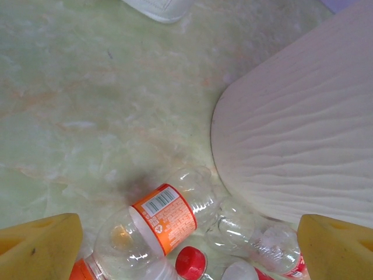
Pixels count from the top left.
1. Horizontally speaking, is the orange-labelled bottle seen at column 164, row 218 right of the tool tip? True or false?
False.
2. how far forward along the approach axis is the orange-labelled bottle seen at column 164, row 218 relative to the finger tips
Approximately 2.9in.
